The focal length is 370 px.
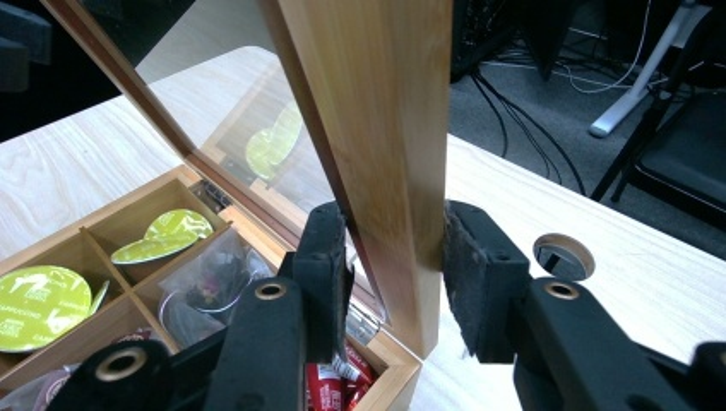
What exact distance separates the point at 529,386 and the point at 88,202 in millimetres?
420

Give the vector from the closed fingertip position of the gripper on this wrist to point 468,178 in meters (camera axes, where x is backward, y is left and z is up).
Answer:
(-0.273, -0.101, 0.034)

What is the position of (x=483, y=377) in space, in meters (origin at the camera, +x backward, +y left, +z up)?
(-0.251, -0.082, -0.117)

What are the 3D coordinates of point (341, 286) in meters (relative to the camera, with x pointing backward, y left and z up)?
(-0.081, 0.004, -0.018)

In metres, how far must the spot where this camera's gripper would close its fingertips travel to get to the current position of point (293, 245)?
0.125

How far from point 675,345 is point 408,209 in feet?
0.991

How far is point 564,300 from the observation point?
64 mm

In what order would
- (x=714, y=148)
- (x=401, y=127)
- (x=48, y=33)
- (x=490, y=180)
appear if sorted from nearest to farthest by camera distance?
1. (x=401, y=127)
2. (x=48, y=33)
3. (x=490, y=180)
4. (x=714, y=148)

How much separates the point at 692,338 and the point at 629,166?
0.616 metres

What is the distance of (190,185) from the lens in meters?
0.272

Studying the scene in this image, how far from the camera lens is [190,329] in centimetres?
20.6

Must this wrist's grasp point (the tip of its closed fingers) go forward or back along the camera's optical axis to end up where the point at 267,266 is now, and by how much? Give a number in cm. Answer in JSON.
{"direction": "forward", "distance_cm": 11.7}

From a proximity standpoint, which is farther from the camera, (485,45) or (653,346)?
(485,45)

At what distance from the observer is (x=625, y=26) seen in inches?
67.09

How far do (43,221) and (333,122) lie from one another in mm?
403

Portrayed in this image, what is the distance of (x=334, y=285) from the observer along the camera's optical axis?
0.241 ft

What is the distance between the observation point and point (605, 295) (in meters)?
0.293

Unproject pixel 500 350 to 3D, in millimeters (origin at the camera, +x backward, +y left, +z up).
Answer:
(-77, -29, -30)

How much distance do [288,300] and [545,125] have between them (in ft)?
5.486

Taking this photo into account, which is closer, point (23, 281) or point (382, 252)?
point (382, 252)

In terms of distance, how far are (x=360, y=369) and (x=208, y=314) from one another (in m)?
0.097

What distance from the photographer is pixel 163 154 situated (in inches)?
16.16

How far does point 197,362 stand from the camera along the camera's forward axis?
2.49 inches

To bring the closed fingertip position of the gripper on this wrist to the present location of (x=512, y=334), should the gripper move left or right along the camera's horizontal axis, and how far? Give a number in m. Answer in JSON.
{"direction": "right", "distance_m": 0.021}

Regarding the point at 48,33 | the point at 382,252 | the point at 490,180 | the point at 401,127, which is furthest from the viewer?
the point at 490,180

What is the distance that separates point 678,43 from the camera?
141.9 cm

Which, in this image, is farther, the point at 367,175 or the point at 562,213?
the point at 562,213
